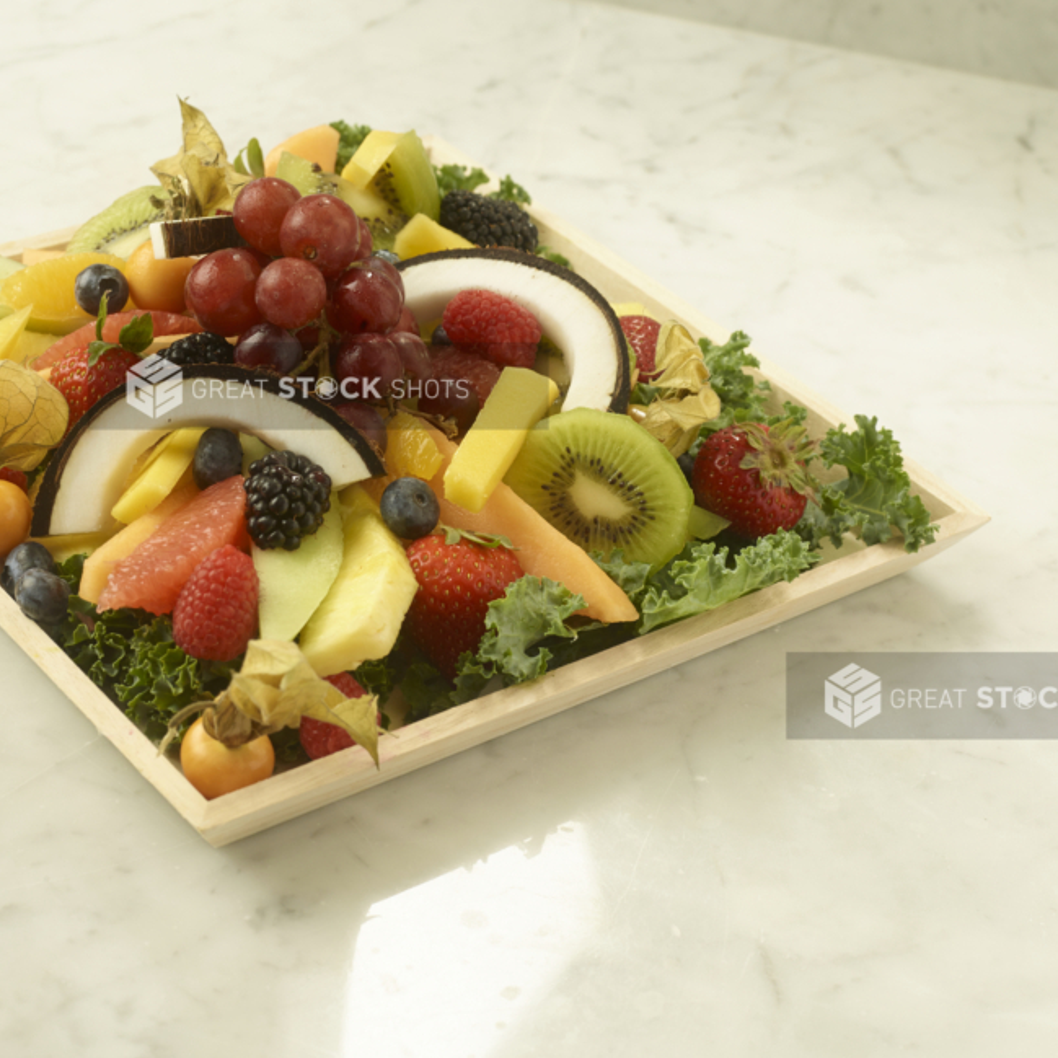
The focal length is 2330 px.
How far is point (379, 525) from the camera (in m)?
0.638
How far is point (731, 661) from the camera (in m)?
0.665
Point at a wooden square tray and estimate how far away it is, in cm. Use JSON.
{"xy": [437, 734], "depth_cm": 60.4}
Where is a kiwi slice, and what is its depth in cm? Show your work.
Pixel: (603, 484)
Endpoints: (525, 439), (688, 532)
Size in pixels = √((688 − 525)² + (532 − 439)²) = 188 px
Real size ≈ 5.3 cm
Distance from the camera = focal length × real size / size in pixels = 2330 × 5.3 / 188 = 65.7 cm
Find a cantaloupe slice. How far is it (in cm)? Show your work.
Pixel: (537, 545)
Endpoints: (427, 431), (634, 618)
Size in pixels = √((634 − 427)² + (618 − 431)²) = 279 px
Real size ≈ 7.7 cm
Distance from the camera = focal length × real size / size in pixels = 2330 × 7.7 / 279 = 64.3 cm
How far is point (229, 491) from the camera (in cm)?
63.2
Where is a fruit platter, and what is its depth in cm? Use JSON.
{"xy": [338, 458], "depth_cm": 64.1}
